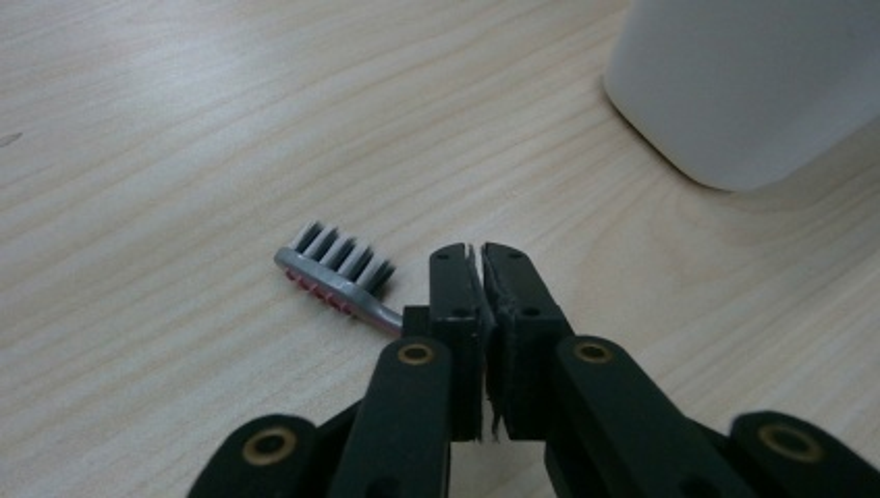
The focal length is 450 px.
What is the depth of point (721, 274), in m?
0.134
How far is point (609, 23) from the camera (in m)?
0.180
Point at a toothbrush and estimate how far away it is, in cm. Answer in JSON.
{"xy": [337, 277], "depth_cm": 11.7}
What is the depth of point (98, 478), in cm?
10.4
